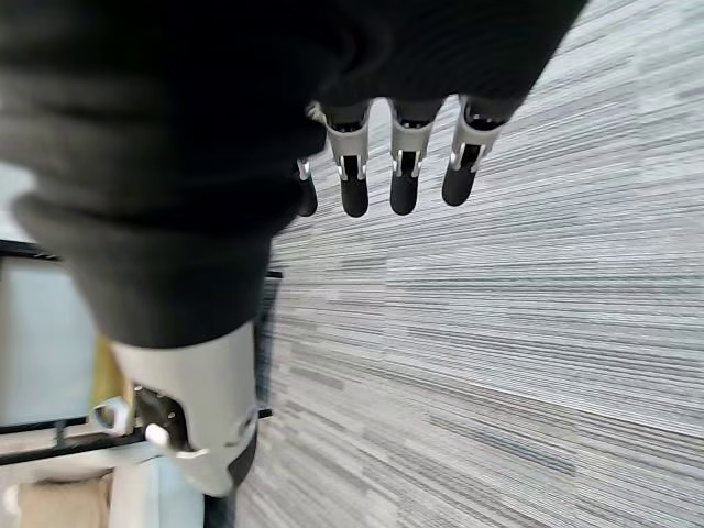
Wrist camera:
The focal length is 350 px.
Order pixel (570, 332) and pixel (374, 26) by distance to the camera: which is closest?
Looks like pixel (374, 26).
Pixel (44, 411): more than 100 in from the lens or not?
No.
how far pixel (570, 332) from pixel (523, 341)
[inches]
That's roughly 3.1 in.
